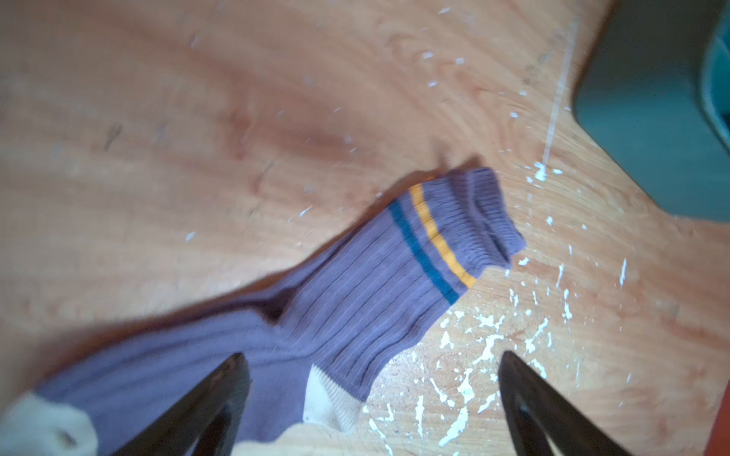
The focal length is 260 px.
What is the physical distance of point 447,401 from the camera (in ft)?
0.747

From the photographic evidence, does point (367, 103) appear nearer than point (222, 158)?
No

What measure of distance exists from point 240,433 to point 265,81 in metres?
0.208

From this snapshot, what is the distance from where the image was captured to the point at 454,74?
0.625 ft

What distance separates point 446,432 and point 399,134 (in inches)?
9.73

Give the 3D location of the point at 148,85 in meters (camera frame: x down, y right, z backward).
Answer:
(-0.066, -0.117, -0.134)

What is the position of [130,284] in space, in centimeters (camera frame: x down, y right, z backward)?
(3.4, -13.5, -14.3)

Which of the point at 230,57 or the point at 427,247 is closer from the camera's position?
the point at 230,57

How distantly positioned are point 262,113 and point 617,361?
0.452 m

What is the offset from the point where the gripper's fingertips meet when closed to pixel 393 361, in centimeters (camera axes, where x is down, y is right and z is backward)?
(5.7, 1.9, -11.3)

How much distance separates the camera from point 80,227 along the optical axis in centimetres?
13.3

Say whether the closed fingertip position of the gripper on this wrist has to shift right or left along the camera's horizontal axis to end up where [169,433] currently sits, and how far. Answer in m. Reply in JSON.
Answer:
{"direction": "left", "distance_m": 0.047}

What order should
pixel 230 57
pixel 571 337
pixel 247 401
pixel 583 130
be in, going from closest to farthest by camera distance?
1. pixel 230 57
2. pixel 247 401
3. pixel 583 130
4. pixel 571 337

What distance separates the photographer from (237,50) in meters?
0.145

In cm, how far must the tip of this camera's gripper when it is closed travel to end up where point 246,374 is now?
4.6

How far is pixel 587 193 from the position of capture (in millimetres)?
254

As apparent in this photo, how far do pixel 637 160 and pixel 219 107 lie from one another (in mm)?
342

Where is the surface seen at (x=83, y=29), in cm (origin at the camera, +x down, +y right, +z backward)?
(-8.6, -13.9, -12.4)

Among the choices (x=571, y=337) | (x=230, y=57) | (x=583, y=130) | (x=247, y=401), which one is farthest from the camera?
(x=571, y=337)

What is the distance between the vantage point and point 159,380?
144 mm

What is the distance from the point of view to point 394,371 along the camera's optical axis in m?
0.209

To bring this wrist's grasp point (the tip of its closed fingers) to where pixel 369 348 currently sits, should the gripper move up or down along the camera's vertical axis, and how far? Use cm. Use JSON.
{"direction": "down", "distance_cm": 3.7}

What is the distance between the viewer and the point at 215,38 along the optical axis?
14.1cm

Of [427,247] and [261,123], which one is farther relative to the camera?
[427,247]

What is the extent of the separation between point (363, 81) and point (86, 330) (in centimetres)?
21.0

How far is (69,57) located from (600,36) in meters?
0.380

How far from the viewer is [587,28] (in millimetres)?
226
